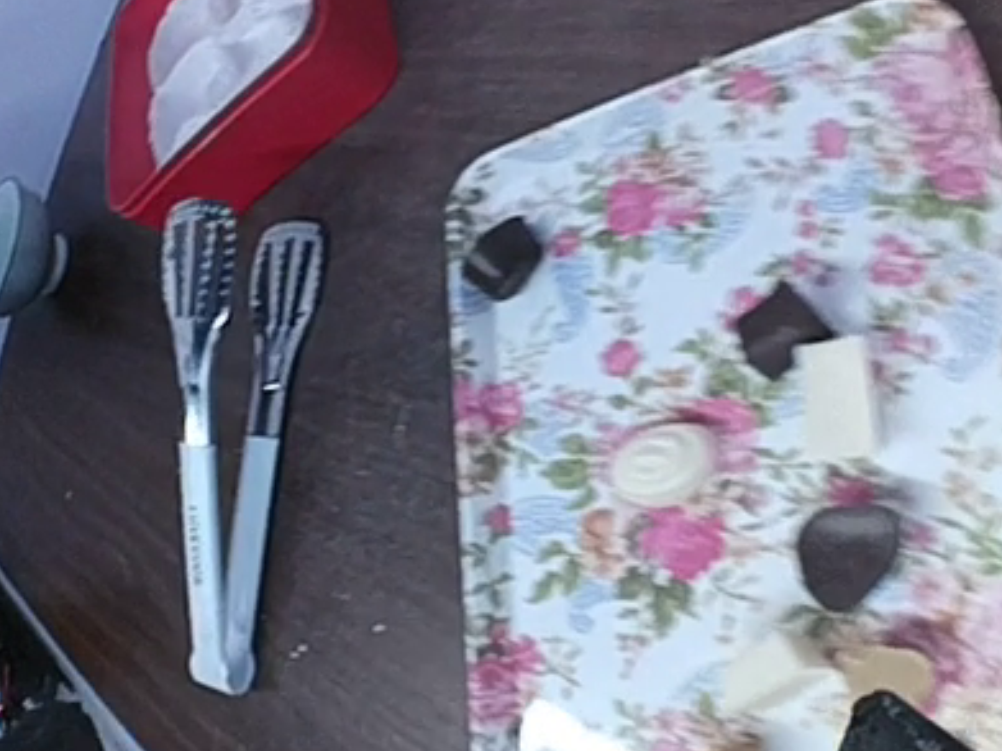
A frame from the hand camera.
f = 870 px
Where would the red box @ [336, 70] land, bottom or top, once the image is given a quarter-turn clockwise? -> top
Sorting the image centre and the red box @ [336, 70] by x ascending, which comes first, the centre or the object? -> the object
